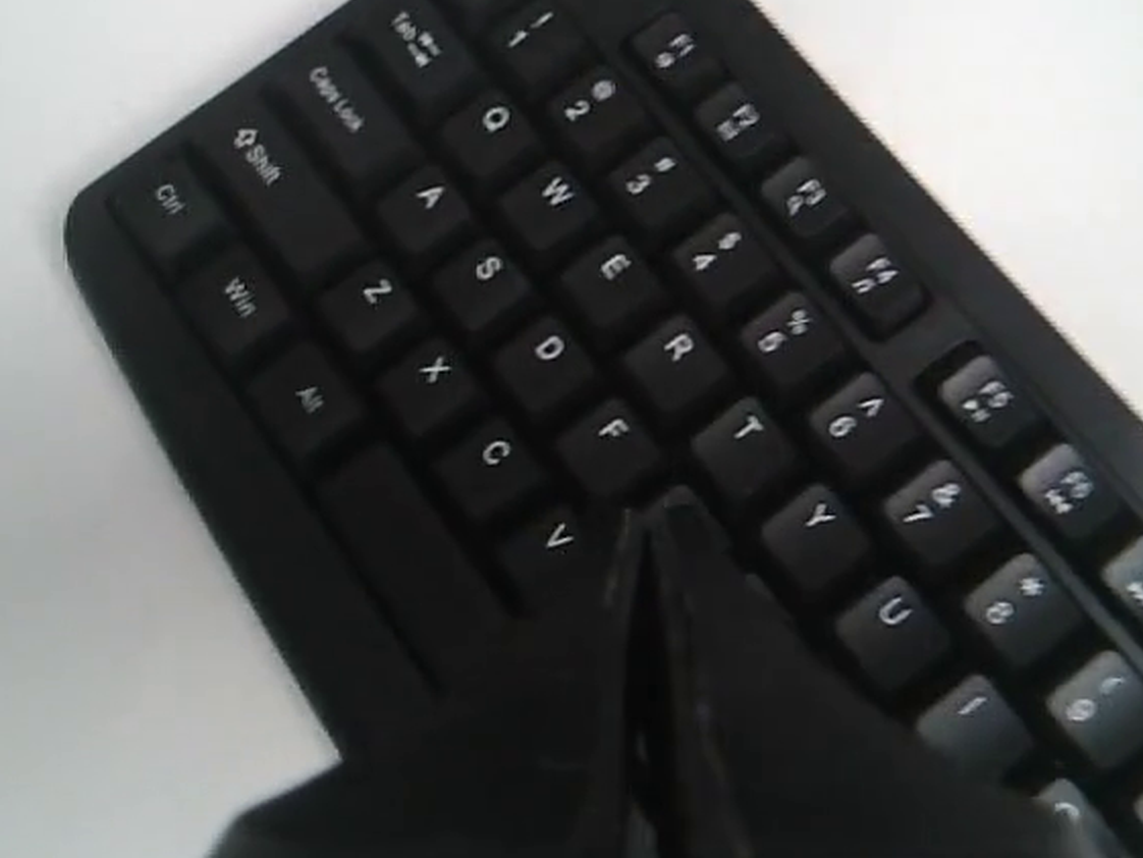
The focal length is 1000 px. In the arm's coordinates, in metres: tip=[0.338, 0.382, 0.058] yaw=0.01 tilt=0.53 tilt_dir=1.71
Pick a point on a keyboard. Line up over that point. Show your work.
Keyboard: at (551, 270)
Spot straight below the gripper: (654, 601)
Gap right in the picture ≈ -0.019 m
Gap up in the picture ≈ 0.058 m
Picture right, in the arm's axes = (cos(yaw), sin(yaw)) = (cos(0.01), sin(0.01)) = (1.000, 0.010)
Picture up, in the arm's axes = (-sin(yaw), cos(yaw)) = (-0.010, 1.000)
Move = gap right × picture right + gap up × picture up = -0.019 × (1.000, 0.010) + 0.058 × (-0.010, 1.000) = (-0.020, 0.058) m
Goal = tip + move = (0.338, 0.382) + (-0.020, 0.058) = (0.318, 0.440) m
Length of the move = √((-0.020)² + 0.058²) = 0.061 m
Lined up already (within 0.02 m)? 0.061 ≥ 0.02, so no
